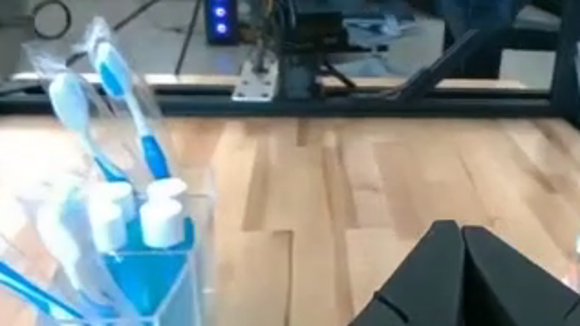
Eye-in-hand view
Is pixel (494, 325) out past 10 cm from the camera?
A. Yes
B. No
B
